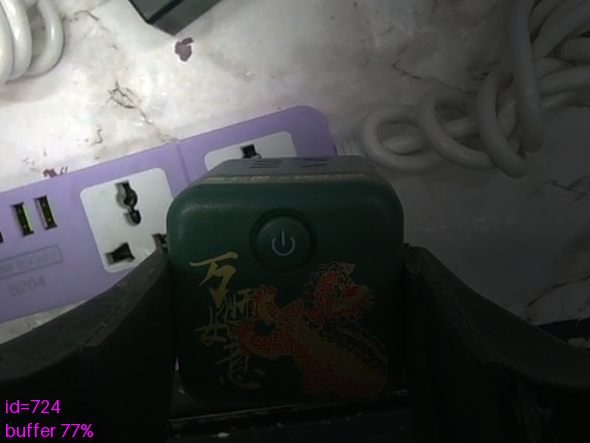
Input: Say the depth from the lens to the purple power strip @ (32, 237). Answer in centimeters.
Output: 21.2 cm, roughly.
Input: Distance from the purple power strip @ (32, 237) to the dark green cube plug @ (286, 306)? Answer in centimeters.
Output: Around 13.2 cm, point to point.
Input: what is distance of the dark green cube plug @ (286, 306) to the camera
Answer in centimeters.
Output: Somewhere near 12.6 cm.
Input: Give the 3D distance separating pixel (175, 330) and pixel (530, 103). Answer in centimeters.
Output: I'd say 14.2 cm.
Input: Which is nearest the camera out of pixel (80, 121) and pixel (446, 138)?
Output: Should be pixel (446, 138).
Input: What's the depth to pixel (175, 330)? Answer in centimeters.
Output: 13.3 cm.
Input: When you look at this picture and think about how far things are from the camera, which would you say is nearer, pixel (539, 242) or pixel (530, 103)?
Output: Should be pixel (530, 103).
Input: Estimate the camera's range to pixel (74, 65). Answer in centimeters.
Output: About 23.0 cm.
